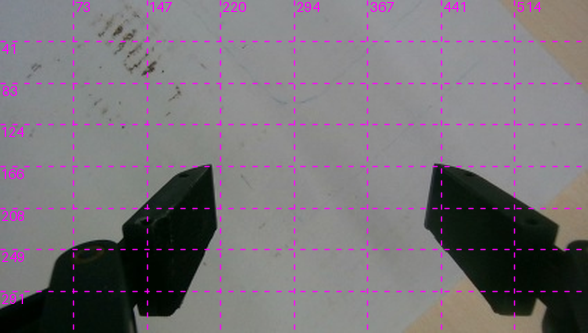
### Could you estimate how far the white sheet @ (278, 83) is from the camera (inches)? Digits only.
10.1

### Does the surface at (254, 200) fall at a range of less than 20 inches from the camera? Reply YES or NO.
YES

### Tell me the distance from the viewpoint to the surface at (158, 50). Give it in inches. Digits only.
10.3

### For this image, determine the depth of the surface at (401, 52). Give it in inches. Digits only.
10.0

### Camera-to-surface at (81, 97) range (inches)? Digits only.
10.4

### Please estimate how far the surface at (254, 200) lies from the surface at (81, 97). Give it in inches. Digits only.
7.0

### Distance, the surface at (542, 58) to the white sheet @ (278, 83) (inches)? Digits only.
8.8

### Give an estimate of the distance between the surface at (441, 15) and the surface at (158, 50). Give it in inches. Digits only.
9.7

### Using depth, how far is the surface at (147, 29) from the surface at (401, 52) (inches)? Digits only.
8.7

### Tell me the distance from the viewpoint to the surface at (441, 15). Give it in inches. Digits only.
10.1

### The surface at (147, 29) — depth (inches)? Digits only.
10.4

